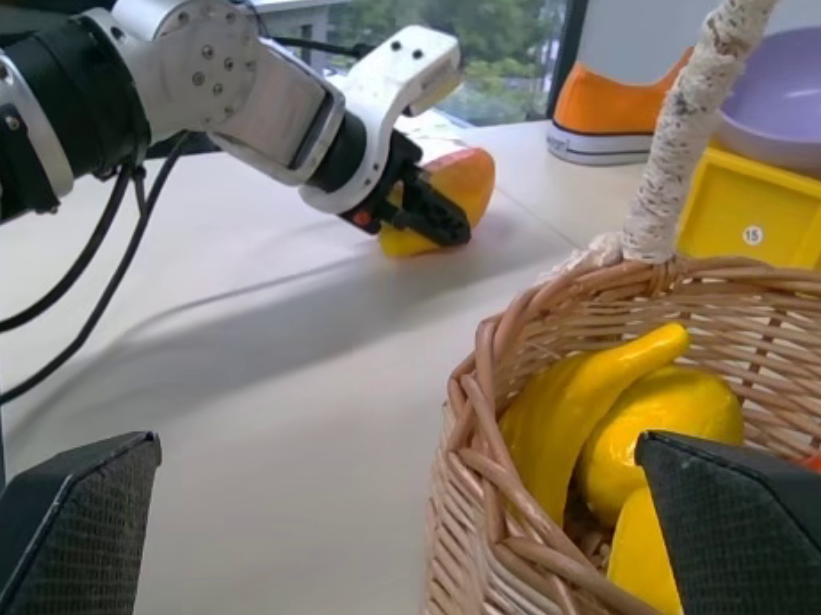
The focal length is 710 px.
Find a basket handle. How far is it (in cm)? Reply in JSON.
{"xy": [734, 25], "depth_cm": 20.1}
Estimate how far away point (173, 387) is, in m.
0.36
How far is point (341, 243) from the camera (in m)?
0.49
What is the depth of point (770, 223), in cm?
44.3
